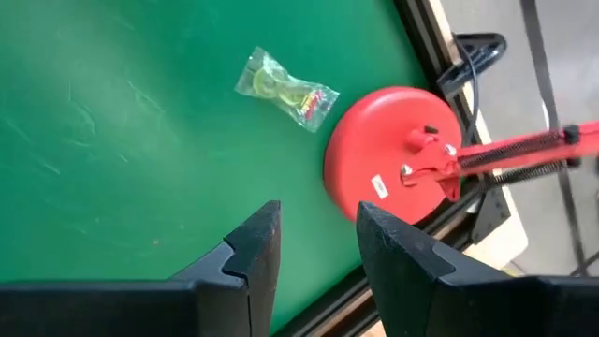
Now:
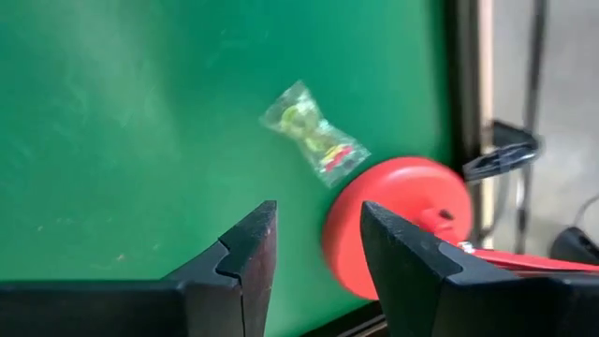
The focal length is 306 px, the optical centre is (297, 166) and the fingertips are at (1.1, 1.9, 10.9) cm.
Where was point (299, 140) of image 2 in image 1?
[274, 98]
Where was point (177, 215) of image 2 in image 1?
[192, 195]
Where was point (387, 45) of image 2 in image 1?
out of view
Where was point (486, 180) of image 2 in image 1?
[463, 85]
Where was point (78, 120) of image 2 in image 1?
[86, 131]
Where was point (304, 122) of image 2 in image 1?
[273, 80]
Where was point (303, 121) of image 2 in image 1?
[272, 80]
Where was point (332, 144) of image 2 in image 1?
[304, 94]
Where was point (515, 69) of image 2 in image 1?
out of view
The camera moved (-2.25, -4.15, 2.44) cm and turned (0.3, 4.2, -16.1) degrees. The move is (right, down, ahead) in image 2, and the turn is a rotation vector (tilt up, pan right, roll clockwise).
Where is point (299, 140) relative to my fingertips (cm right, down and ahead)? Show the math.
In image 1: (274, 98)
Lens distortion: small
With the camera's turn undone = (274, 98) rotated by (-0.3, -4.2, 16.1) degrees = (271, 92)
Shift in y = 92 - 140 = -48 px
Pixels from centre = 92 - 166 = -74 px
Depth = (focal length × move down - pixels from centre × move ahead) / shift = (306 × (-4.15) - (-74) × 2.44) / (-48) = (-1269.9 - (-180.56)) / (-48) = -1089.34 / (-48) = 22.7 cm
Right of the camera = (x - centre x) × depth / focal length = (299 - 297) × 22.7 / 306 = 0.1 cm
Down from the camera = (y - centre y) × depth / focal length = (140 - 166) × 22.7 / 306 = -1.9 cm
From the fingertips = (right, down, depth) - fingertips = (0.1, -1.9, 22.7) - (1.1, 1.9, 10.9) = (-1.0, -3.8, 11.8) cm
Is that point where the fingertips would close? no
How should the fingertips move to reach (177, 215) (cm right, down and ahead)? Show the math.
In image 1: (192, 195)
Lens distortion: small
With the camera's turn undone = (192, 195) rotated by (-0.3, -4.2, 16.1) degrees = (162, 163)
Shift in y = 163 - 215 = -52 px
Pixels from centre = 163 - 166 = -3 px
Depth = (focal length × move down - pixels from centre × move ahead) / shift = (306 × (-4.15) - (-3) × 2.44) / (-52) = (-1269.9 - (-7.32)) / (-52) = -1262.58 / (-52) = 24.3 cm
Right of the camera = (x - centre x) × depth / focal length = (177 - 297) × 24.3 / 306 = -9.5 cm
Down from the camera = (y - centre y) × depth / focal length = (215 - 166) × 24.3 / 306 = 3.9 cm
From the fingertips = (right, down, depth) - fingertips = (-9.5, 3.9, 24.3) - (1.1, 1.9, 10.9) = (-10.6, 2.0, 13.4) cm
Is that point where the fingertips would close? no
